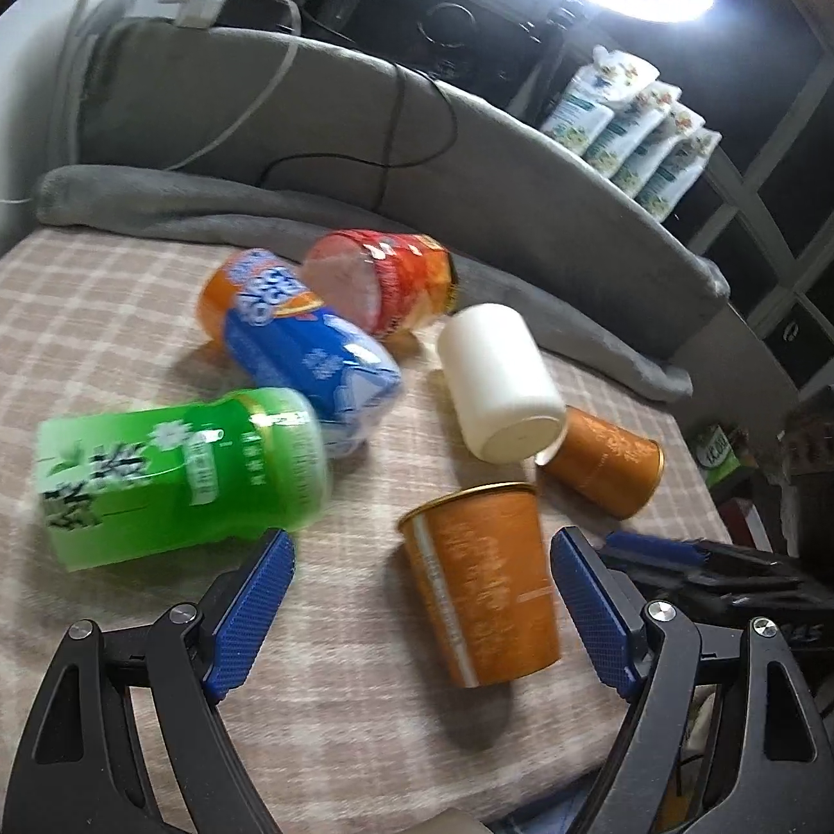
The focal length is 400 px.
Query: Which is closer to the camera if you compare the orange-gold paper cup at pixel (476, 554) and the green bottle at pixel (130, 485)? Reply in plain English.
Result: Weighing the orange-gold paper cup at pixel (476, 554) against the green bottle at pixel (130, 485) for camera distance, the nearer is the green bottle.
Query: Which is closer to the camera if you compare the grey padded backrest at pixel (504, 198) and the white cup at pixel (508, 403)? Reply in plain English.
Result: Weighing the grey padded backrest at pixel (504, 198) against the white cup at pixel (508, 403) for camera distance, the nearer is the white cup.
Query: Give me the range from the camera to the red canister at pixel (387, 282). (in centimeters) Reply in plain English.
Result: The red canister at pixel (387, 282) has a depth from the camera of 22.6 centimeters.
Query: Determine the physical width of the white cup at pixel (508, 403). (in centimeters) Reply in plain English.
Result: The width of the white cup at pixel (508, 403) is 6.7 centimeters.
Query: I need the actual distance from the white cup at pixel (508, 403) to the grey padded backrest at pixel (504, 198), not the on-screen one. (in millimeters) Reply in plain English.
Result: The vector from the white cup at pixel (508, 403) to the grey padded backrest at pixel (504, 198) has a length of 233 millimeters.
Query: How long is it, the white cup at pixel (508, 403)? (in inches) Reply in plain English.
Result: The longest side of the white cup at pixel (508, 403) is approximately 4.4 inches.
